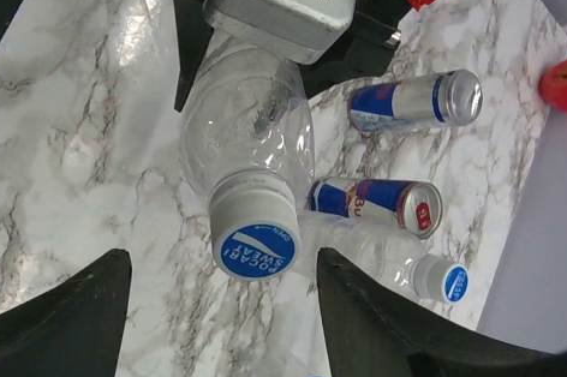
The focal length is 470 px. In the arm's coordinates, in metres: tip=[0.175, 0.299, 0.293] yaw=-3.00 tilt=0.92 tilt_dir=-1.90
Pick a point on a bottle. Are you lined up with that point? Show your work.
Bottle: pixel (246, 153)
Where the gripper would land if it went straight down: (219, 259)
Error right in the image ≈ 0.019 m
Error up in the image ≈ 0.034 m
Image right, in the arm's axes = (cos(yaw), sin(yaw)) = (cos(-3.00), sin(-3.00)) = (-0.990, -0.141)
Image up, in the arm's axes = (-sin(yaw), cos(yaw)) = (0.141, -0.990)
Move = error right × image right + error up × image up = 0.019 × (-0.990, -0.141) + 0.034 × (0.141, -0.990) = (-0.014, -0.036) m
Target = tip + move = (0.175, 0.299) + (-0.014, -0.036) = (0.161, 0.263) m
Length of the move = √((-0.014)² + (-0.036)²) = 0.039 m
Lined up (within 0.02 m)? 0.039 ≥ 0.02, so no
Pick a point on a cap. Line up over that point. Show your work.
Cap: pixel (252, 210)
Where the gripper would land if it went straight down: (219, 259)
Error right in the image ≈ 0.006 m
Error up in the image ≈ 0.016 m
Image right, in the arm's axes = (cos(yaw), sin(yaw)) = (cos(-3.00), sin(-3.00)) = (-0.990, -0.141)
Image up, in the arm's axes = (-sin(yaw), cos(yaw)) = (0.141, -0.990)
Move = error right × image right + error up × image up = 0.006 × (-0.990, -0.141) + 0.016 × (0.141, -0.990) = (-0.004, -0.017) m
Target = tip + move = (0.175, 0.299) + (-0.004, -0.017) = (0.171, 0.282) m
Length of the move = √((-0.004)² + (-0.017)²) = 0.017 m
Lined up before the move (within 0.02 m)? 0.017 < 0.02, so yes
